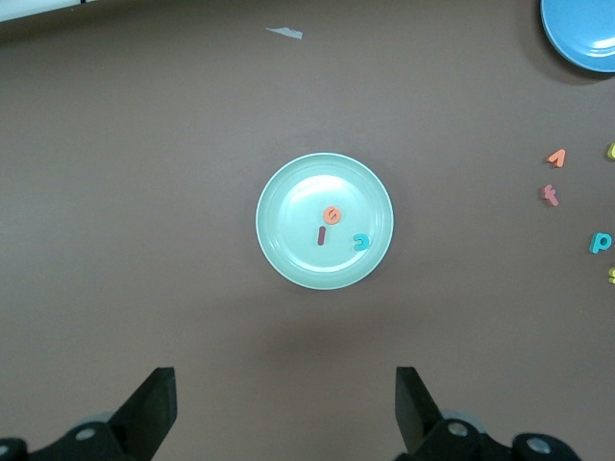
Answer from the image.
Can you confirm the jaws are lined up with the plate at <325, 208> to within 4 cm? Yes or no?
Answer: No
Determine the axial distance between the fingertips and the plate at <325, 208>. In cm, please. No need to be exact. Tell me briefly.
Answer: Estimated 39 cm.
